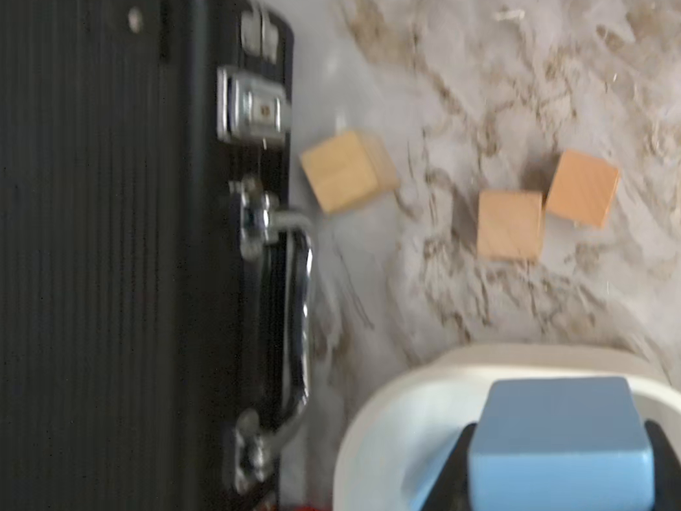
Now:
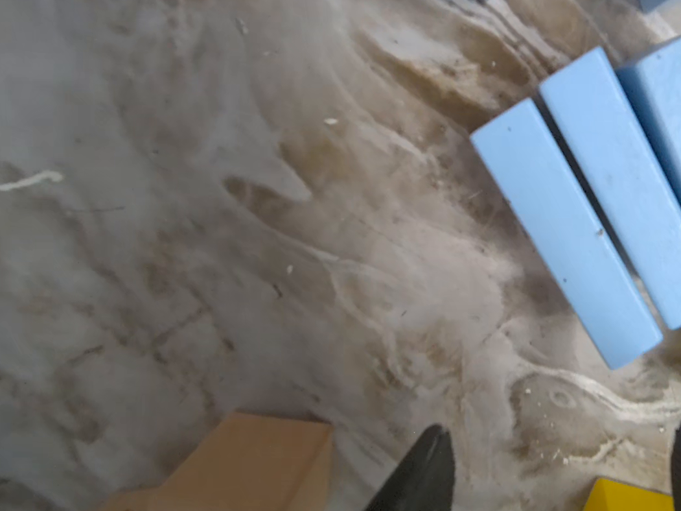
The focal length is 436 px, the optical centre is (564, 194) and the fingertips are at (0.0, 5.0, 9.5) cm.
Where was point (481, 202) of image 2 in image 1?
out of view
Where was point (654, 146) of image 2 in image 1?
out of view
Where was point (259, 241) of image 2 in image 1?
[604, 60]
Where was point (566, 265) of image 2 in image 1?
out of view
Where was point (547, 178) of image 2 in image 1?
out of view
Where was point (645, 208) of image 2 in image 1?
out of view
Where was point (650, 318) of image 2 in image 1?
out of view
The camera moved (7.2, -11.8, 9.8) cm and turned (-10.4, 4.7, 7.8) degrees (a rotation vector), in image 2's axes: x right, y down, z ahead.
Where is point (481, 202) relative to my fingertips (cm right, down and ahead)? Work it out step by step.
In image 1: out of view, so can't triangulate
Depth ≈ 11.9 cm
Right of the camera = (x − centre x) × depth / focal length = (481 − 564) × 11.9 / 436 = -2.3 cm
Down from the camera = (y − centre y) × depth / focal length = (202 − 194) × 11.9 / 436 = 0.2 cm
Offset = (right, down, depth) − fingertips = (-2.3, 0.2, 11.9) − (0.0, 5.0, 9.5) = (-2.3, -4.8, 2.4) cm
Between the fingers? no
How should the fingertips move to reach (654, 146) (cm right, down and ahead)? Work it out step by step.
In image 1: out of view, so can't triangulate
Depth ≈ 9.7 cm
Right of the camera = (x − centre x) × depth / focal length = (654 − 564) × 9.7 / 436 = 2.0 cm
Down from the camera = (y − centre y) × depth / focal length = (146 − 194) × 9.7 / 436 = -1.1 cm
Offset = (right, down, depth) − fingertips = (2.0, -1.1, 9.7) − (0.0, 5.0, 9.5) = (2.0, -6.1, 0.2) cm
Between the fingers? no
